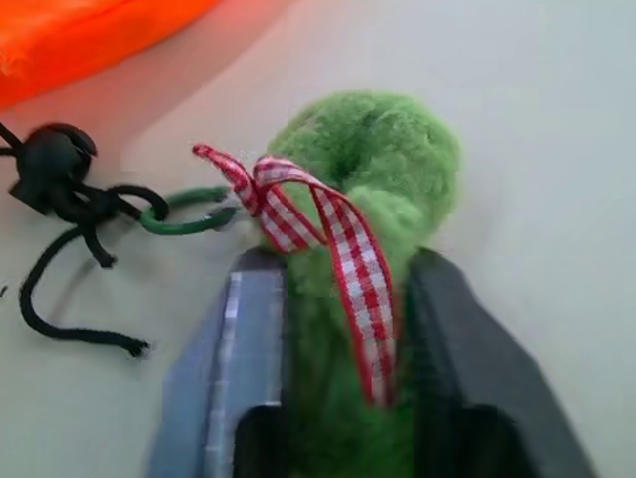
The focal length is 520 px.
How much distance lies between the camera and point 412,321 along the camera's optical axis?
2.87 inches

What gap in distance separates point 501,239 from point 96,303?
0.085 meters

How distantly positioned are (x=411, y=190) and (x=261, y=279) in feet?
0.112

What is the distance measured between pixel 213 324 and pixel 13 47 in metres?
0.101

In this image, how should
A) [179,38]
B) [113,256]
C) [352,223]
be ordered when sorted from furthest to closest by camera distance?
[179,38], [113,256], [352,223]

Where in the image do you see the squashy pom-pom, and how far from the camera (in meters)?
[373, 201], 0.088 meters

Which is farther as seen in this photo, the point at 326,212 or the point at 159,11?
the point at 159,11

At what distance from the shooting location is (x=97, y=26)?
13.7 centimetres

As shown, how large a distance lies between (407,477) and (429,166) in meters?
0.052

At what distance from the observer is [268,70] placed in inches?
5.82

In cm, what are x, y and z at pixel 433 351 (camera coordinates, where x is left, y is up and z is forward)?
(-1.4, -1.4, 6.5)

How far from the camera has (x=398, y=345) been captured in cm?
7.3

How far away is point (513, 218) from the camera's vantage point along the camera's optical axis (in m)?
0.111

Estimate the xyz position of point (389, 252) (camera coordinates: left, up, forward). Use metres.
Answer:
(-0.011, -0.002, 0.081)

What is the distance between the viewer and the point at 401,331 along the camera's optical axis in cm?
7.4

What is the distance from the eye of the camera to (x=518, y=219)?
0.365 feet

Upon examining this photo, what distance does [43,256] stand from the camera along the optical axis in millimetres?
112

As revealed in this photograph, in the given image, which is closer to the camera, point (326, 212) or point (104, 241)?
point (326, 212)
